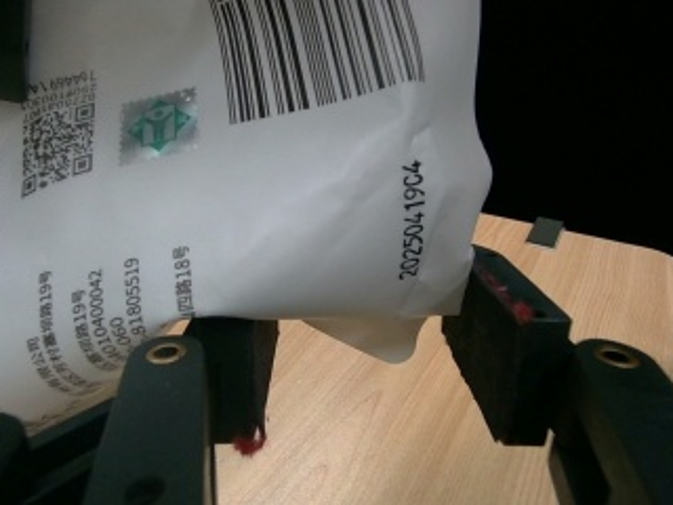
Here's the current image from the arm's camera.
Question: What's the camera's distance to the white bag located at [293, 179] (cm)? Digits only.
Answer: 6.5

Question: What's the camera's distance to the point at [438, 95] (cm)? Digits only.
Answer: 7.0

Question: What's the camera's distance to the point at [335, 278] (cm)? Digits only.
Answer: 6.9

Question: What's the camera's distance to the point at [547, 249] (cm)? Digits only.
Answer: 34.6

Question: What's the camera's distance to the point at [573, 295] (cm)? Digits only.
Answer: 29.9

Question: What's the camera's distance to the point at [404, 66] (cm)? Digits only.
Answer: 6.9

